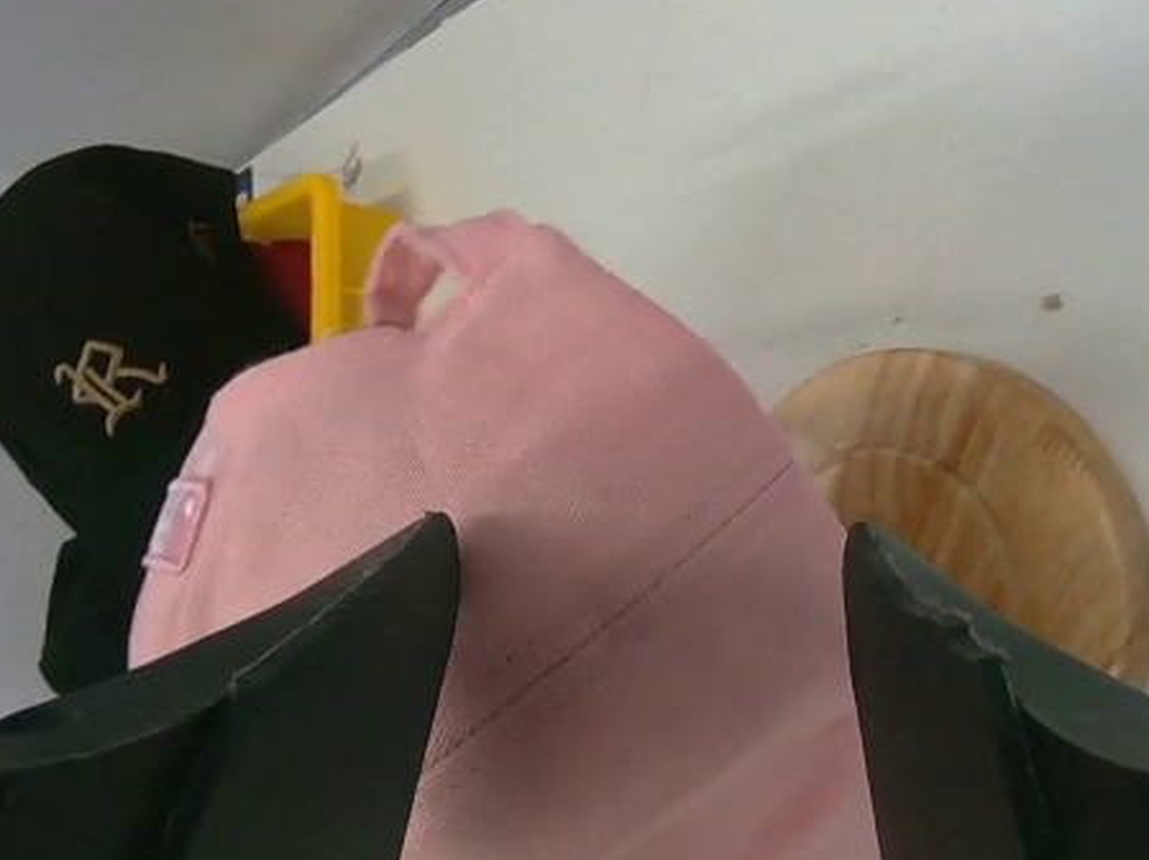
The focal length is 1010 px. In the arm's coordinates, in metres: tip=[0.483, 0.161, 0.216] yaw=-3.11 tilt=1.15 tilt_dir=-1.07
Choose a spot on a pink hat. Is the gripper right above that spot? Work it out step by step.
Pink hat: pixel (643, 817)
Going straight down, the gripper lands at: (787, 541)
Offset right in the picture: about -0.016 m
Offset up in the picture: about -0.047 m
Picture right, in the arm's axes = (cos(yaw), sin(yaw)) = (cos(-3.11), sin(-3.11)) = (-1.000, -0.032)
Picture up, in the arm's axes = (-sin(yaw), cos(yaw)) = (0.032, -1.000)
Move = offset right * picture right + offset up * picture up = -0.016 * (-1.000, -0.032) + (-0.047) * (0.032, -1.000) = (0.014, 0.048) m
Target = tip + move = (0.483, 0.161) + (0.014, 0.048) = (0.497, 0.209) m
Length of the move = sqrt(0.014^2 + 0.048^2) = 0.050 m
Lined up (within 0.02 m)? 0.050 >= 0.02, so no
